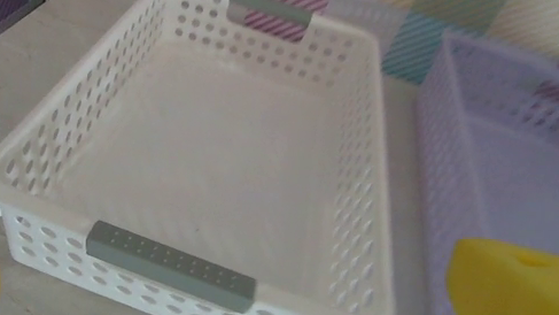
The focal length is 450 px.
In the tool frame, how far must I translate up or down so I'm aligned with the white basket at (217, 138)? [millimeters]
Shift 130 mm down.
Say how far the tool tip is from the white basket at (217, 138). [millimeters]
That's about 291 mm.
